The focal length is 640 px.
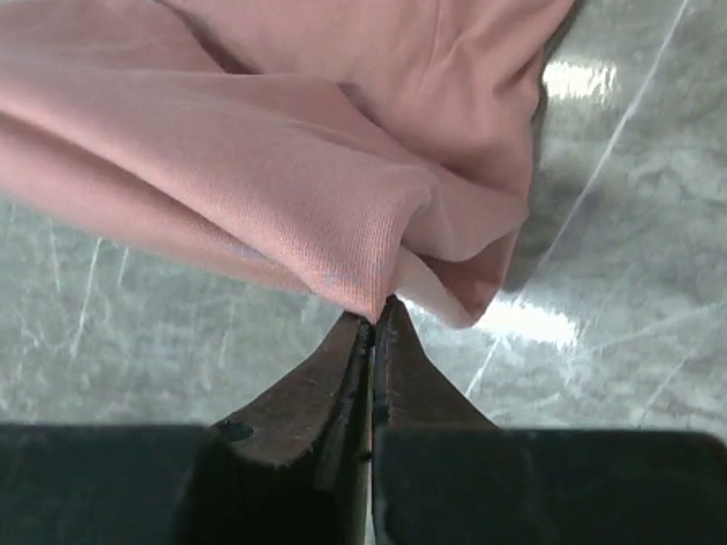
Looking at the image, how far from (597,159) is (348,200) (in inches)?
6.94

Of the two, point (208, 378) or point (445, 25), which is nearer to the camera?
point (445, 25)

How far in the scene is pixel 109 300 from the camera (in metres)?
0.476

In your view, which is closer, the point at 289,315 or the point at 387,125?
the point at 387,125

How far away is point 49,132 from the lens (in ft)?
0.591

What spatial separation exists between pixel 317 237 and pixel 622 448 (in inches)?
4.35

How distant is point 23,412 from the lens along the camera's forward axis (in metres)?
0.563

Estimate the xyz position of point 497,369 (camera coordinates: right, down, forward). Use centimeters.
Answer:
(6.8, 4.9, 32.3)

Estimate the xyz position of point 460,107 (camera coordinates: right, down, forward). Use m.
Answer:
(0.045, -0.076, 0.289)

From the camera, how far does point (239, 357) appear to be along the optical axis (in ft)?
1.368

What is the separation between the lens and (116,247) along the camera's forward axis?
0.462 metres

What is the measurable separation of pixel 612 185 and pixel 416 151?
9.1cm

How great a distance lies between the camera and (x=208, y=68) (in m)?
0.316

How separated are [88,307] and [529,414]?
339 mm

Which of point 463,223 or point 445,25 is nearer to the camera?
point 463,223

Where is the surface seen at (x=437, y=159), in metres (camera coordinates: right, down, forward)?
(0.035, -0.053, 0.296)

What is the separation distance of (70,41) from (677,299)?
290 millimetres

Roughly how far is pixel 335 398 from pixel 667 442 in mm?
60

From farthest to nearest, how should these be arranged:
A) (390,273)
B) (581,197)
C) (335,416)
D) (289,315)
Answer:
(289,315) → (581,197) → (390,273) → (335,416)

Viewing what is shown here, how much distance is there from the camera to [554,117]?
28.6 cm

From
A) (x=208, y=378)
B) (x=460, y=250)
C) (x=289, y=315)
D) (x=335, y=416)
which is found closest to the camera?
(x=335, y=416)

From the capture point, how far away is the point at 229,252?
0.163 metres

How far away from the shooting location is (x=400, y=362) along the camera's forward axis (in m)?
0.102
